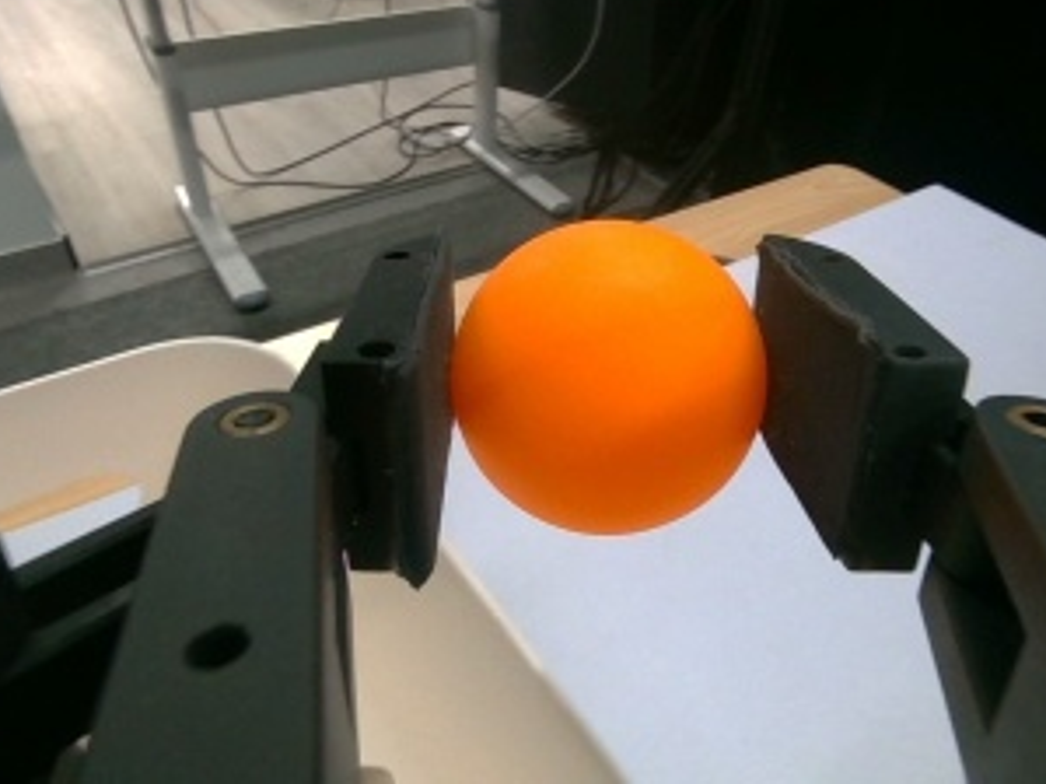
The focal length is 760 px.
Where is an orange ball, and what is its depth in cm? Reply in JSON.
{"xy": [610, 365], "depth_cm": 9.8}
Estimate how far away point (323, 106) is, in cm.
240.7
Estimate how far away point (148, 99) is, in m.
2.369
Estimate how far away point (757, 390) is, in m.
0.106
